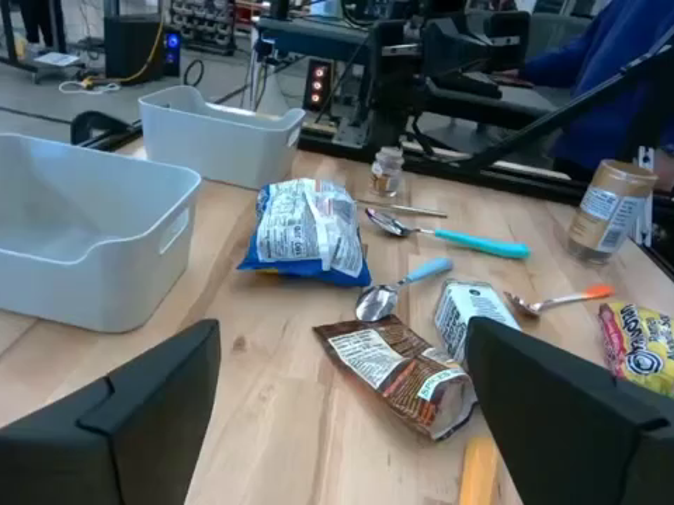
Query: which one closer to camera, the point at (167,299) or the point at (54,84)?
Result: point at (167,299)
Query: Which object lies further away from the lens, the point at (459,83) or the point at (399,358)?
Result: point at (459,83)
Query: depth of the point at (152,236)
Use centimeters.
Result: 29.2
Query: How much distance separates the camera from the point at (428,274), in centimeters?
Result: 44.8
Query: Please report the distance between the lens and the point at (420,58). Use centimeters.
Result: 53.3
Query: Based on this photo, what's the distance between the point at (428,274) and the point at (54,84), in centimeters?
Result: 398.5
